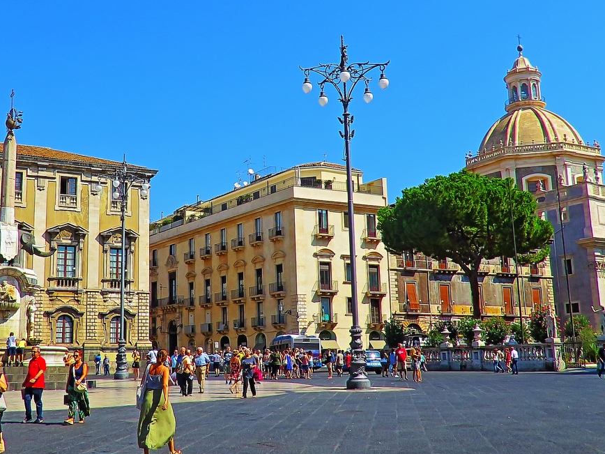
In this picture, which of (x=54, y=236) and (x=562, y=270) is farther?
(x=562, y=270)

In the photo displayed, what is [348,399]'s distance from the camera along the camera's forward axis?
1847 centimetres

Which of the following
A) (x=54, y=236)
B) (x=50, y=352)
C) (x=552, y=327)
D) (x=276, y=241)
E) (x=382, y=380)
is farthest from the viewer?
(x=276, y=241)

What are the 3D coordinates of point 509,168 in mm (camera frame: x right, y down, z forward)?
(19302, -5472, 69618)

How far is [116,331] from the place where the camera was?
4588cm

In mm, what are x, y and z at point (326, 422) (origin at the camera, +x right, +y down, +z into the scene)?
(411, 3325, 12826)

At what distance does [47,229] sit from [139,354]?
9034 mm

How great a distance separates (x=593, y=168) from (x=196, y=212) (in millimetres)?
37592

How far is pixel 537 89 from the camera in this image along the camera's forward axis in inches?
3095

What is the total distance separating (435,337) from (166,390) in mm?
39125

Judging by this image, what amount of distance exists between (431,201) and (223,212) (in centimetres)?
1930

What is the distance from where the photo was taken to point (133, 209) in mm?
47819

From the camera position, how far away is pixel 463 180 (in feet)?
165

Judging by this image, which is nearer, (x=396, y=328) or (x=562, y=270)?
(x=396, y=328)

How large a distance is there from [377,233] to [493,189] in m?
11.1

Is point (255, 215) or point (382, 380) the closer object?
point (382, 380)

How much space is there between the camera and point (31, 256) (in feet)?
144

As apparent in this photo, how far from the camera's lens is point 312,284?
5361cm

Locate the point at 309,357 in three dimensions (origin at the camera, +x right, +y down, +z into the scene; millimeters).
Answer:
(367, 7019, 40735)

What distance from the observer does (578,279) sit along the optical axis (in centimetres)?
6198

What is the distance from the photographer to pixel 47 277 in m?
44.3

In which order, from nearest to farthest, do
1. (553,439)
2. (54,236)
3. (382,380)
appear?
(553,439) → (382,380) → (54,236)

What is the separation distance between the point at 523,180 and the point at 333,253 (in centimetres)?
2346
